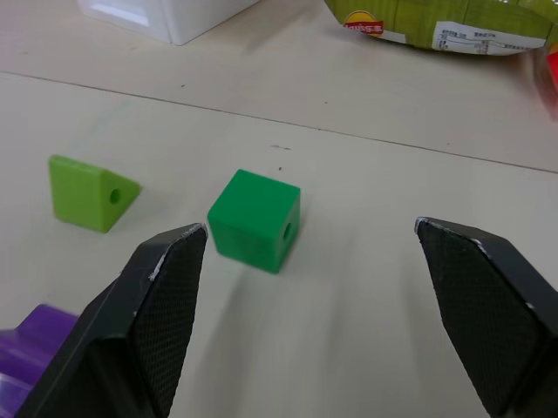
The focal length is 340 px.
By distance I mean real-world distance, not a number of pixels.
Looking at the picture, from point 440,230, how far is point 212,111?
0.173 meters

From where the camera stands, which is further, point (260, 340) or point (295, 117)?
point (295, 117)

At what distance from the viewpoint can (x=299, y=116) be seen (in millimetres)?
215

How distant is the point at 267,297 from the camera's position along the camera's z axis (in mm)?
137

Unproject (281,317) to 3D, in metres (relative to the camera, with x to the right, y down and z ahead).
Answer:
(0.001, 0.043, 0.131)

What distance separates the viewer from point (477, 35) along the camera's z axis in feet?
0.727

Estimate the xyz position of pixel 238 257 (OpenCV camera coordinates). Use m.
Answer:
(-0.017, 0.022, 0.146)

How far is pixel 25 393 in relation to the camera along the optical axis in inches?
3.96

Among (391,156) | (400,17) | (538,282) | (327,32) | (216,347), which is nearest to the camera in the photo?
(538,282)

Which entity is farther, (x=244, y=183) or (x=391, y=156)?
(x=391, y=156)

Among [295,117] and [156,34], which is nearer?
[295,117]

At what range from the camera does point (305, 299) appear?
13.6 centimetres

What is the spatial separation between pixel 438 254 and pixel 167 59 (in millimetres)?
261

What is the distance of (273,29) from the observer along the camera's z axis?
0.988 feet

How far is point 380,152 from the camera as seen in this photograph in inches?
7.47

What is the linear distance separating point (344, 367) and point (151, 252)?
0.265 ft

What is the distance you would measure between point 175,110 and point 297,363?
17.6 cm

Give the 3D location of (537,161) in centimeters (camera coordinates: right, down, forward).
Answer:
(13.9, -2.4, 18.2)

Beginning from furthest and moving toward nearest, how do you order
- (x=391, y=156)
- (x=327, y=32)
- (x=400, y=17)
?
(x=327, y=32), (x=400, y=17), (x=391, y=156)

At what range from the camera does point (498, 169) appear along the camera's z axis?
179 millimetres

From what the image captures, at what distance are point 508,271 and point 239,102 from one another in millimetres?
196

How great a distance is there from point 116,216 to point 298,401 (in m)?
0.117

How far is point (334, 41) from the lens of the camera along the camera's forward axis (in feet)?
0.926
